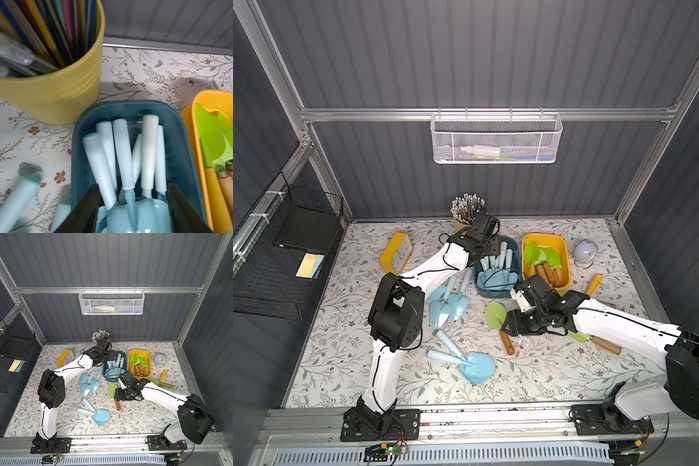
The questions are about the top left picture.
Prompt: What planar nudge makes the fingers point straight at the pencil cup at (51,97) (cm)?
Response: 6.2 cm to the left, 5.5 cm up

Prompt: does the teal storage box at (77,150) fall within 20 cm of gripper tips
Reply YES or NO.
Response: YES

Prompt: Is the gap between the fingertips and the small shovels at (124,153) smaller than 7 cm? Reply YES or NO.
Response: NO

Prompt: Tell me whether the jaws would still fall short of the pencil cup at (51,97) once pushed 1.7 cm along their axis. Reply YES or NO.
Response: YES

